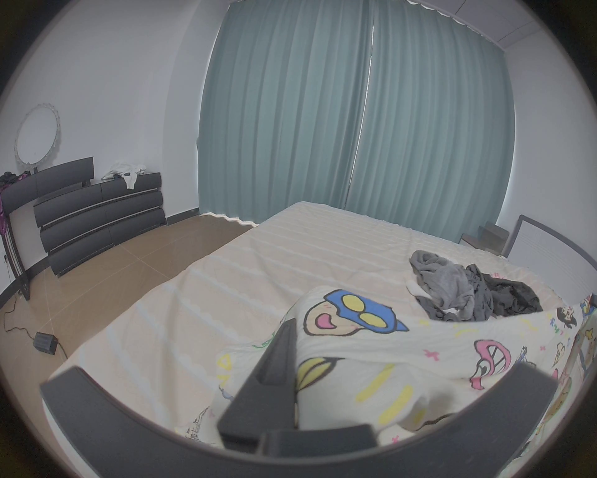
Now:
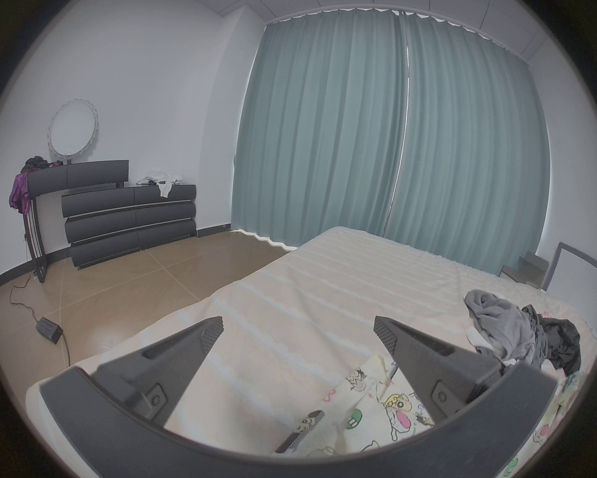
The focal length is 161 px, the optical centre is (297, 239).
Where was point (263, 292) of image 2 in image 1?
[230, 259]
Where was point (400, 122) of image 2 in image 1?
[360, 101]
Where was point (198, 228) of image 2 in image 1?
[167, 215]
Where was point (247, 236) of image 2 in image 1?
[217, 218]
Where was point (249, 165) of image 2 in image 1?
[212, 147]
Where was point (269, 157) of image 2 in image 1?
[232, 138]
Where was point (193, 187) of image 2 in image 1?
[158, 175]
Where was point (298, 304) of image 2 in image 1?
[258, 266]
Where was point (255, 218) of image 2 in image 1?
[223, 200]
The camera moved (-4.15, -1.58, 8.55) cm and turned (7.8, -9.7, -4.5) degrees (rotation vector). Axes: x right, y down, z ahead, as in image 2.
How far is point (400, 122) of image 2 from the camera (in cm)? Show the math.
In image 1: (360, 101)
Lens distortion: too large to triangulate
Depth ≈ 94.7 cm
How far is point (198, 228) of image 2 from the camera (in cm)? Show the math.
In image 1: (167, 215)
Lens distortion: too large to triangulate
Depth ≈ 156.5 cm
